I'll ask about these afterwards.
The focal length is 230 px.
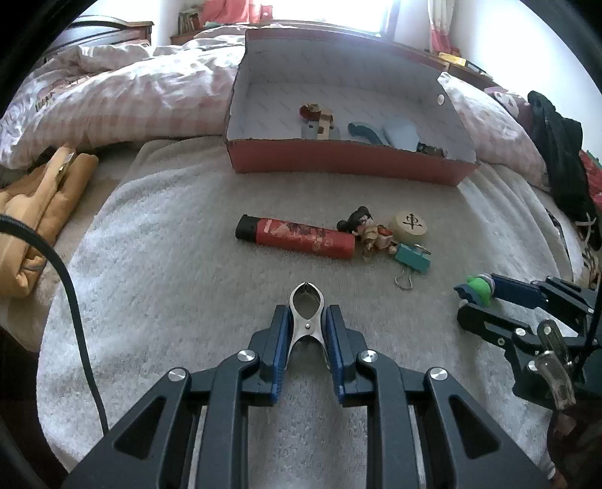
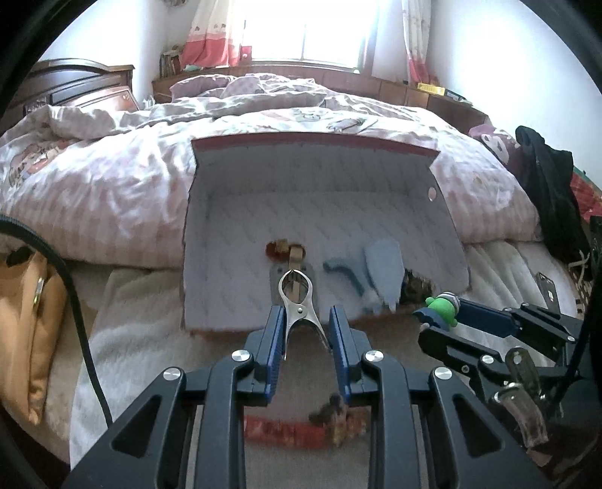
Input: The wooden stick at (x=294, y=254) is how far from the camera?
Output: Roughly 22.2 cm.
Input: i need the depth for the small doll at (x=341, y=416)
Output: That's 13.9 cm.
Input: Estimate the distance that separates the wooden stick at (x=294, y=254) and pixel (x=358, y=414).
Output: About 15.6 cm.
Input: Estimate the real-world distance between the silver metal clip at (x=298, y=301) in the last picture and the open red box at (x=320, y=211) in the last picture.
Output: roughly 15.8 cm
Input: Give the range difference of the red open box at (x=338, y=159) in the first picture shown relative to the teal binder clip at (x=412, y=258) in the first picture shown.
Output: By about 4.8 cm.
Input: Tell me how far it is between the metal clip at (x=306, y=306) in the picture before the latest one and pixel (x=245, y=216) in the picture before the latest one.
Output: Best guess: 7.7 cm.
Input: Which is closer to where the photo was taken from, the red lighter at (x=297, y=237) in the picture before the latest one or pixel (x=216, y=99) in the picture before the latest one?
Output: It's the red lighter at (x=297, y=237) in the picture before the latest one.
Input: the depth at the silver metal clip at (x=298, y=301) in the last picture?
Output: Estimated at 13.5 cm.
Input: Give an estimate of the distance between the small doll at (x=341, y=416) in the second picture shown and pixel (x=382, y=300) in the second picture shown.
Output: They're about 12.0 cm apart.
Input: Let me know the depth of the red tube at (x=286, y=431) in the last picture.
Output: Roughly 13.2 cm from the viewpoint.
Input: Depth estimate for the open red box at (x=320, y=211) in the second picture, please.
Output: Looks like 27.0 cm.
